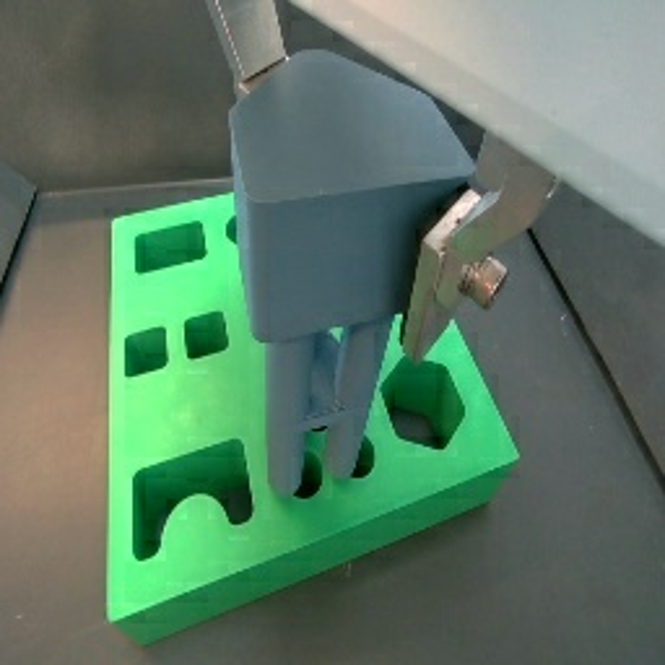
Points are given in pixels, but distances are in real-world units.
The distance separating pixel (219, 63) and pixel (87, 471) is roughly 292 mm.
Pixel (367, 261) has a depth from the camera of 124 mm.
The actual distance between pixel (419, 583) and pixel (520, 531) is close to 76 mm.
